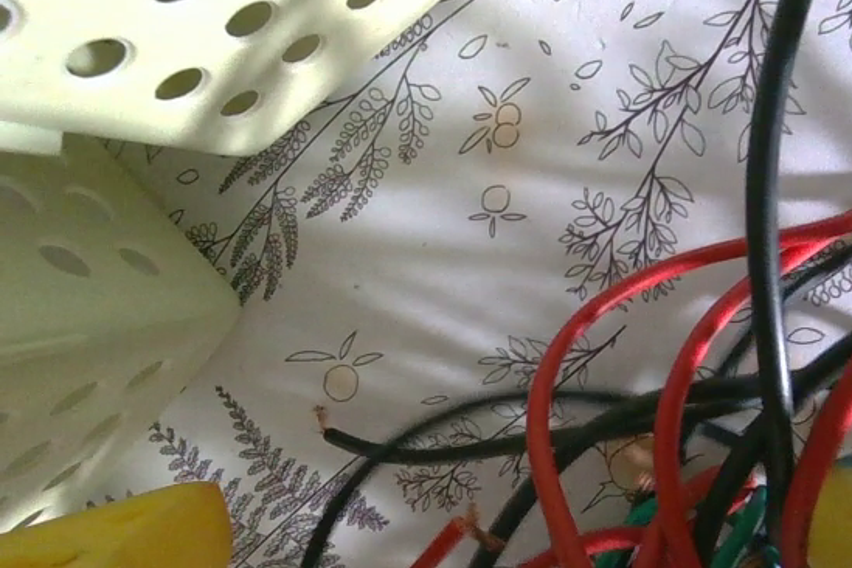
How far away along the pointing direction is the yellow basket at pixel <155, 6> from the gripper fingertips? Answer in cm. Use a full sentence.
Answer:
The axial distance from the jaws to the yellow basket at pixel <155, 6> is 1.1 cm.
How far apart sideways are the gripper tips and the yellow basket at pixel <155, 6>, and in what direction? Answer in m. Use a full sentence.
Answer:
The horizontal offset in the image from the tool tip to the yellow basket at pixel <155, 6> is 0.044 m to the left.
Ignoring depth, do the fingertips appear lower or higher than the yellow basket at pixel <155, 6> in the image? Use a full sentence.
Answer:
The fingertips are lower in the image.
